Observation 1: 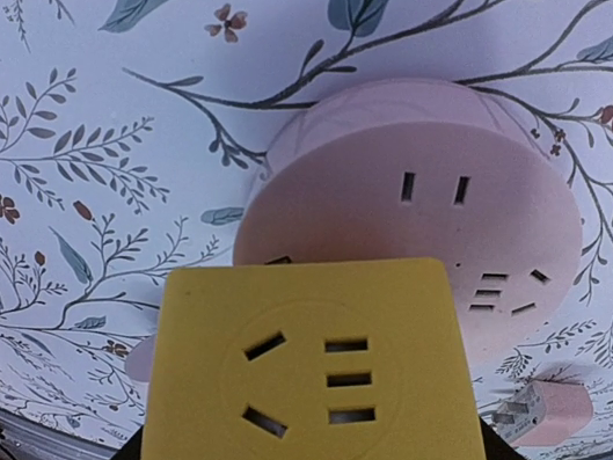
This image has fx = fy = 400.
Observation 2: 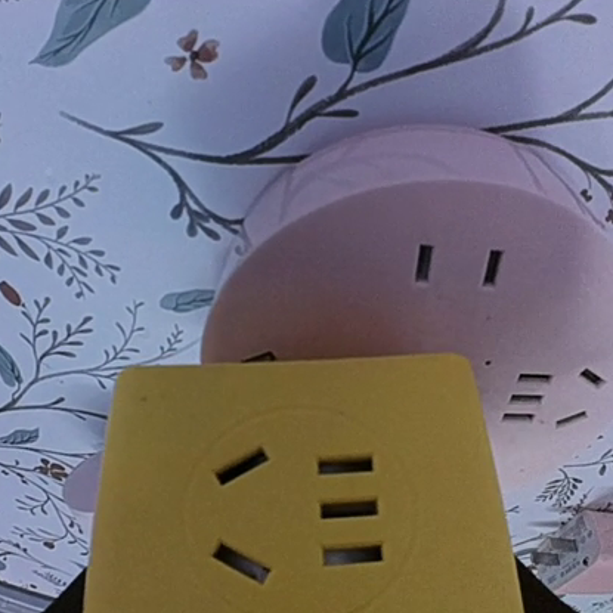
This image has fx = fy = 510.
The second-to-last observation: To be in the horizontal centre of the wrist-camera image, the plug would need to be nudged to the left.
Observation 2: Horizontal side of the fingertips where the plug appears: right
